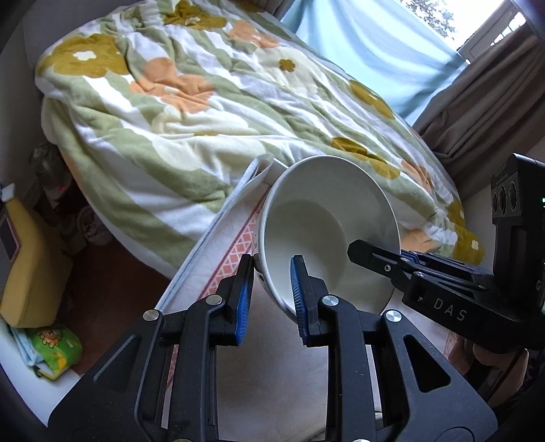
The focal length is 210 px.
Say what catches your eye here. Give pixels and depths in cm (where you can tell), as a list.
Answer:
- cloth-covered table (273,367): 15.4 cm
- plain white bowl (327,224): 16.0 cm
- green packet (55,347)
- yellow box (27,258)

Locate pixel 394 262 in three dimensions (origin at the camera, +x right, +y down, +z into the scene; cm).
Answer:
(7.9, 3.6, 11.7)

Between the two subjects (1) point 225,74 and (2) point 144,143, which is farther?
(1) point 225,74

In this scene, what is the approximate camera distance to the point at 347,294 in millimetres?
144

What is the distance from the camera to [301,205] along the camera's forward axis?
151 millimetres

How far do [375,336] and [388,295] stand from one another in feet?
0.248

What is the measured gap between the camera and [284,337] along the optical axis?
0.559ft

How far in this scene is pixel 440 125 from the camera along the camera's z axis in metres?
0.888

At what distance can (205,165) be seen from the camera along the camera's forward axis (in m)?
0.383

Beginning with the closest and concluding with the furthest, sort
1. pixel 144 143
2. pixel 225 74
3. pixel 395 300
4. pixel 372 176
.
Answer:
pixel 395 300 → pixel 144 143 → pixel 372 176 → pixel 225 74

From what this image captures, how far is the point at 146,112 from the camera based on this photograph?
365 mm

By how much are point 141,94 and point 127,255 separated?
66.8 centimetres

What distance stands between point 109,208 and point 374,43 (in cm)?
140.4

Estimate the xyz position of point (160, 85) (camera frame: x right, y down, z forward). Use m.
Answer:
(-0.313, -0.342, 0.448)

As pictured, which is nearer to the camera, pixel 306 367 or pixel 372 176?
pixel 306 367

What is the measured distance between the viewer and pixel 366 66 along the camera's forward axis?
950 mm

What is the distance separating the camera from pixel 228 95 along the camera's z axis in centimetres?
53.7

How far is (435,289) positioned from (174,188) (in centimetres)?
39.1
